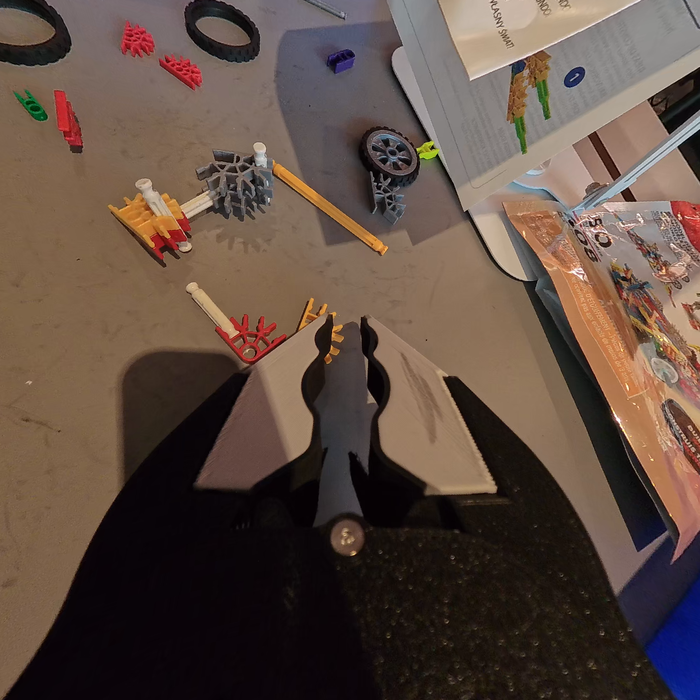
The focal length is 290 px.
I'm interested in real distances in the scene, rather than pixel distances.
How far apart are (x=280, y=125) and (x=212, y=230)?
9.2 cm

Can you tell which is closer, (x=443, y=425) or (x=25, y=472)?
(x=443, y=425)

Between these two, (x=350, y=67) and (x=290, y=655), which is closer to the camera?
(x=290, y=655)

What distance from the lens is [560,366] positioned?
0.672ft

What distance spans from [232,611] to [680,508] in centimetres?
24.5

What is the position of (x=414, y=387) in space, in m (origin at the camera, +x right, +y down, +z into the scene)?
(0.020, 0.012, 0.091)

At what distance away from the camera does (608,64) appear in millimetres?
114

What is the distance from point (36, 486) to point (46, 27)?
0.23m

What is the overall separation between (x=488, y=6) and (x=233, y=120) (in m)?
0.16

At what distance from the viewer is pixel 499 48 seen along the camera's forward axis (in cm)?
7.7

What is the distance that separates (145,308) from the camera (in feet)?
0.45

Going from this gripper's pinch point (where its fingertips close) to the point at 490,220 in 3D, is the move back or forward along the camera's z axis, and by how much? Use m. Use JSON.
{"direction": "forward", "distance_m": 0.067}

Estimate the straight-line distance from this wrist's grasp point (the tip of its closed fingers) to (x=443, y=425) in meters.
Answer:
0.09

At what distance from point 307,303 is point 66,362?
4.17 inches

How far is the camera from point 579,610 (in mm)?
46

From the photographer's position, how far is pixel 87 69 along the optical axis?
0.524 ft

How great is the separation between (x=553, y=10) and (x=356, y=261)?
11.9cm

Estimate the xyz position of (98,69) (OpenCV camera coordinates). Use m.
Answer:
(-0.138, -0.154, 0.161)

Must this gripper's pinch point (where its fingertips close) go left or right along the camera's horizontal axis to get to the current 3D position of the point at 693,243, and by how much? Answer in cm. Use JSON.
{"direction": "right", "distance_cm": 35.1}

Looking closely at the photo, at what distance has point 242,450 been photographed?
0.233 ft

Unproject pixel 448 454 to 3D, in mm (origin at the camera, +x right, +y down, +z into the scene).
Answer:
(24, 25, 71)

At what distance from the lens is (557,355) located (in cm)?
20.7

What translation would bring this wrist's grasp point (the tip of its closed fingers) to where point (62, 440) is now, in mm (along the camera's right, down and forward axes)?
(-112, 50, -39)

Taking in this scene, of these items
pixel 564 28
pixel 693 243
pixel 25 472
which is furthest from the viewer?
pixel 693 243

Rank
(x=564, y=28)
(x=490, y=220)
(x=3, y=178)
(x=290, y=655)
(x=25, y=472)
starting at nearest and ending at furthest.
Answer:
(x=290, y=655)
(x=564, y=28)
(x=25, y=472)
(x=3, y=178)
(x=490, y=220)

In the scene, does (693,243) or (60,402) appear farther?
(693,243)

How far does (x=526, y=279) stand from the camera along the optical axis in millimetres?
214
